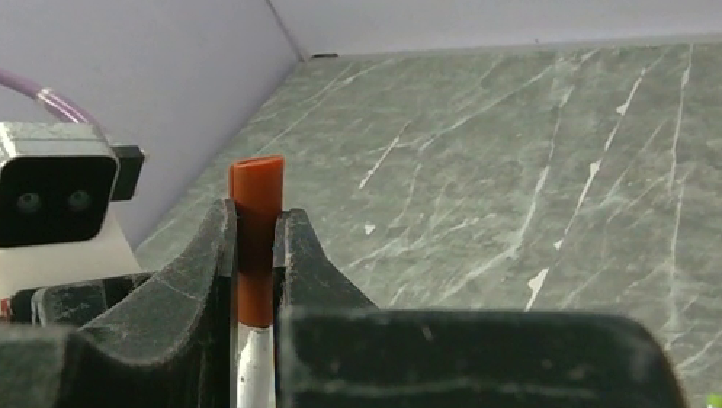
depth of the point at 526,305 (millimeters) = 484
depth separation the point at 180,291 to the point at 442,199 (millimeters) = 508
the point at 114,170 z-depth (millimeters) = 224
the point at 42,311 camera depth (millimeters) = 197
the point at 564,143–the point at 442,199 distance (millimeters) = 119
